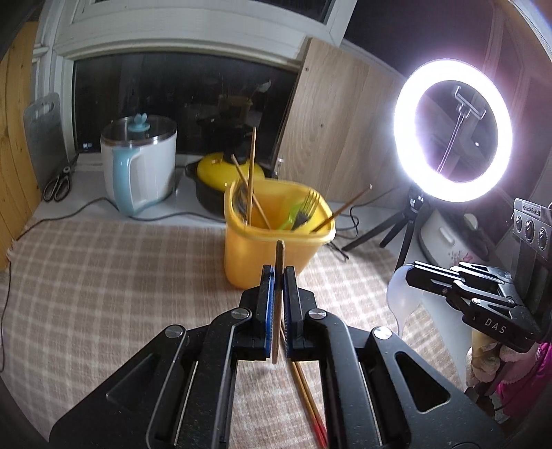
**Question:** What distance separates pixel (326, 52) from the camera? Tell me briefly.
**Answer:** Pixel (326, 52) appears at a camera distance of 0.366 m.

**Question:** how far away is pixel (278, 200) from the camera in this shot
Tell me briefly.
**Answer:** The camera depth at pixel (278, 200) is 0.339 m.

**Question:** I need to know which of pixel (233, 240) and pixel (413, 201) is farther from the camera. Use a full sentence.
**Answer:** Between pixel (233, 240) and pixel (413, 201), the object deeper in the scene is pixel (413, 201).

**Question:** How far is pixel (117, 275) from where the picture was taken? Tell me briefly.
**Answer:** The camera depth at pixel (117, 275) is 0.259 m.

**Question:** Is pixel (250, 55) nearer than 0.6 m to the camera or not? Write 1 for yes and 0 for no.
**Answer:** 1

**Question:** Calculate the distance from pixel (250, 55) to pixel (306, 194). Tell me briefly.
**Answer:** distance from pixel (250, 55) to pixel (306, 194) is roughly 0.350 m

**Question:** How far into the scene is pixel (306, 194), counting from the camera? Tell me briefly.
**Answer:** The camera's distance to pixel (306, 194) comes out to 0.332 m.

